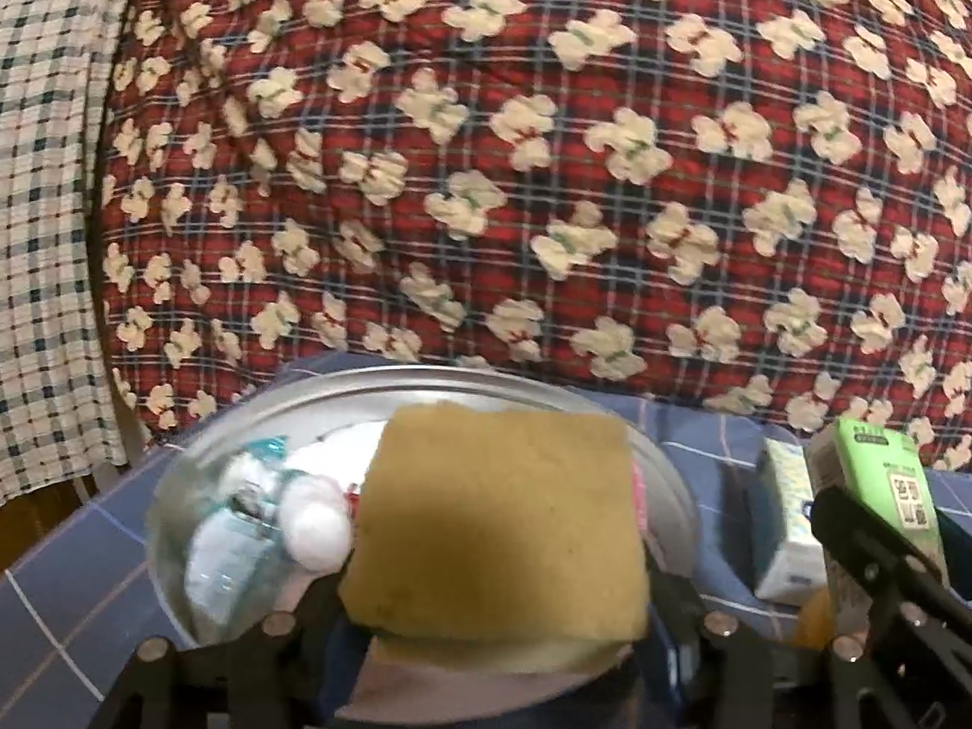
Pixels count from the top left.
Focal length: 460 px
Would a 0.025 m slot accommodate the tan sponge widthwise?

No.

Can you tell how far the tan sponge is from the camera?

0.09 m.

